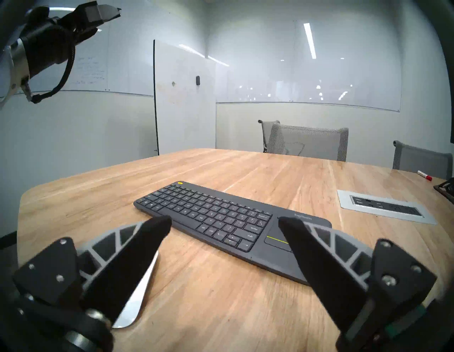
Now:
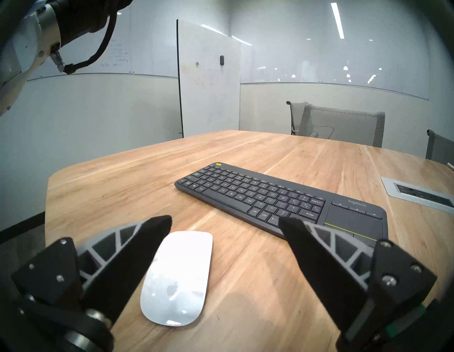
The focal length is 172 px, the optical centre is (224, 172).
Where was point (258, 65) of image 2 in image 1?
[233, 86]
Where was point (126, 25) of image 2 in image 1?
[103, 44]
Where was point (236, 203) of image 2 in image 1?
[188, 220]
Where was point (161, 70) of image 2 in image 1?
[137, 89]
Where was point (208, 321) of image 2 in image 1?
[143, 325]
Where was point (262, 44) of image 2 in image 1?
[236, 66]
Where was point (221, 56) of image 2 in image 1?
[197, 76]
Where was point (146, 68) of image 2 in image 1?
[122, 86]
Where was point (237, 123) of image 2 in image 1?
[213, 141]
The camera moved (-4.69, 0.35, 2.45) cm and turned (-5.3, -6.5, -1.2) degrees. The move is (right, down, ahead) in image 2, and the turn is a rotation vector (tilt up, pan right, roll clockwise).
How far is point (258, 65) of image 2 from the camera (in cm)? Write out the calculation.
Same point in image 1: (233, 86)
Lens distortion: too large to triangulate
Depth by eye ≈ 255.9 cm
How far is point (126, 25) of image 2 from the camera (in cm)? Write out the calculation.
Same point in image 1: (103, 44)
Lens distortion: too large to triangulate
Depth by eye ≈ 141.4 cm
